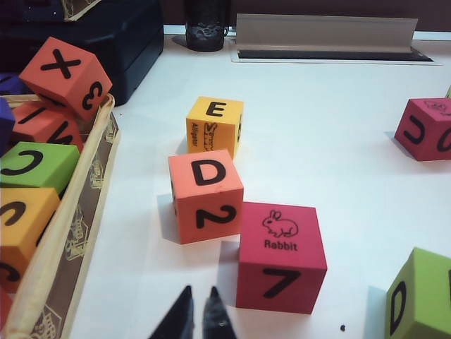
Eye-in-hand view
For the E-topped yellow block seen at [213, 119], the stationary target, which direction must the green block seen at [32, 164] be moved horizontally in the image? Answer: right
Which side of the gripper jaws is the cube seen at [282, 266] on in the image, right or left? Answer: right
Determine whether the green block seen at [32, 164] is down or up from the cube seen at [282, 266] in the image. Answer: up
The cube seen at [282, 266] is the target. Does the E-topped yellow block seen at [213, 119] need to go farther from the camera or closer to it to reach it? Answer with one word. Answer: closer
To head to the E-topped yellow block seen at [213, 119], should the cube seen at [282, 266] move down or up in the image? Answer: up
